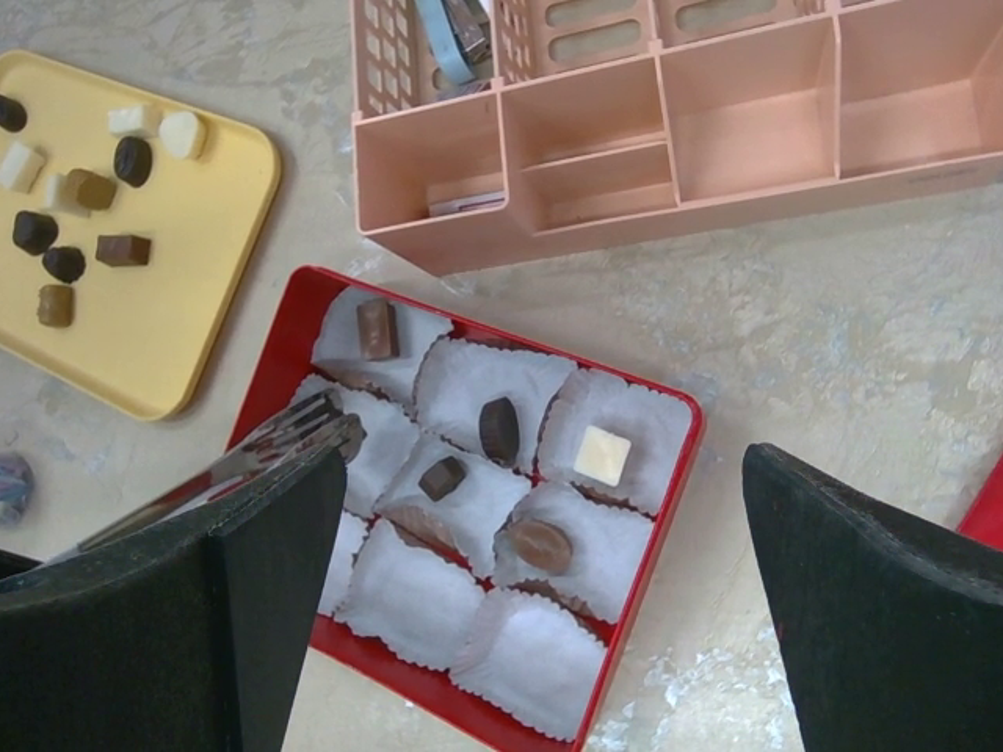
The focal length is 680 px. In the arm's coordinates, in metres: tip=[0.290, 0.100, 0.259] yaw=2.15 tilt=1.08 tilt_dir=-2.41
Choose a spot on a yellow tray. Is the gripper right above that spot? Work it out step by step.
Yellow tray: at (185, 314)
Where the gripper would land: (664, 479)
Error right in the image ≈ -0.336 m
Error up in the image ≈ 0.118 m
Image right, in the arm's axes = (cos(yaw), sin(yaw)) = (cos(2.15), sin(2.15)) = (-0.547, 0.837)
Image up, in the arm's axes = (-sin(yaw), cos(yaw)) = (-0.837, -0.547)
Move = error right · image right + error up · image up = -0.336 · (-0.547, 0.837) + 0.118 · (-0.837, -0.547) = (0.085, -0.346) m
Target = tip + move = (0.290, 0.100) + (0.085, -0.346) = (0.375, -0.246) m
Distance to move = √(0.085² + (-0.346)²) = 0.356 m
Lined up (within 0.02 m)? 0.356 ≥ 0.02, so no
